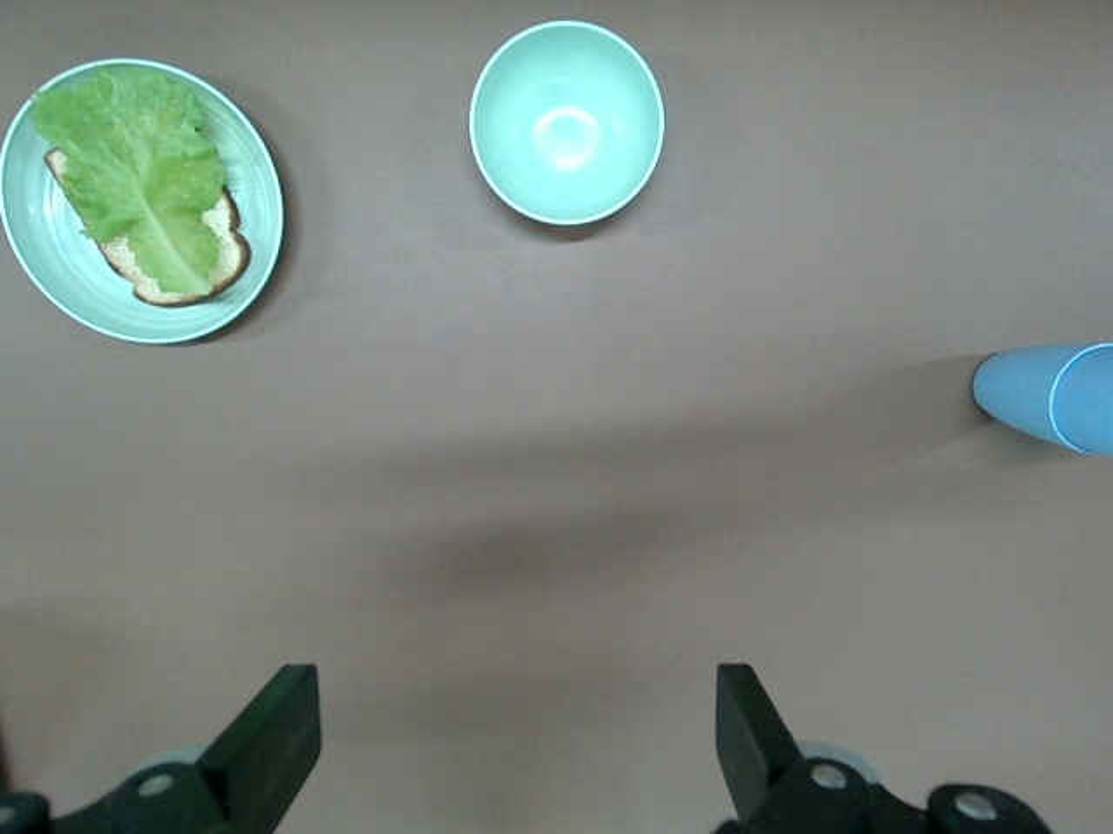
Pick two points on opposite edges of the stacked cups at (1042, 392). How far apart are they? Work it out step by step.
Physical size: about 6.9 cm
Edges: (1042, 346), (1042, 438)
Size in the image = 438 - 346 = 92 px
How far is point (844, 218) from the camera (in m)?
0.534
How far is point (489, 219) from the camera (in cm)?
52.3
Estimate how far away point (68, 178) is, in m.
0.479
